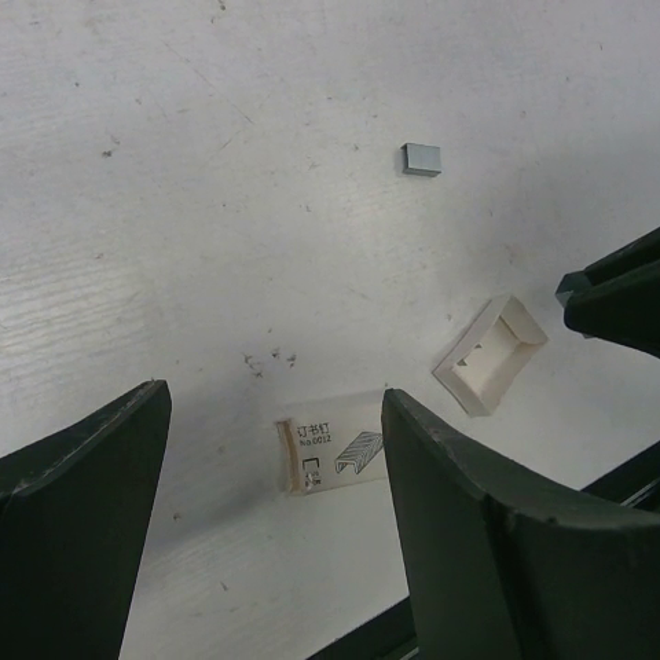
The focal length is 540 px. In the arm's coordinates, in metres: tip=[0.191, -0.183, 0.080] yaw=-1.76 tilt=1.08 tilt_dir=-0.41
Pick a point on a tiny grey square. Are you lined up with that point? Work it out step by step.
Tiny grey square: pixel (421, 157)
Where the gripper would land, going straight down: (217, 403)
Gap right in the picture ~ 0.091 m
Gap up in the picture ~ 0.115 m
Picture right, in the arm's axes = (cos(yaw), sin(yaw)) = (cos(-1.76), sin(-1.76)) = (-0.188, -0.982)
Picture up, in the arm's axes = (-sin(yaw), cos(yaw)) = (0.982, -0.188)
Move = gap right * picture right + gap up * picture up = 0.091 * (-0.188, -0.982) + 0.115 * (0.982, -0.188) = (0.096, -0.111) m
Target = tip + move = (0.191, -0.183) + (0.096, -0.111) = (0.287, -0.294) m
Length of the move = sqrt(0.096**2 + (-0.111)**2) = 0.147 m
Lined up (within 0.02 m)? 0.147 >= 0.02, so no
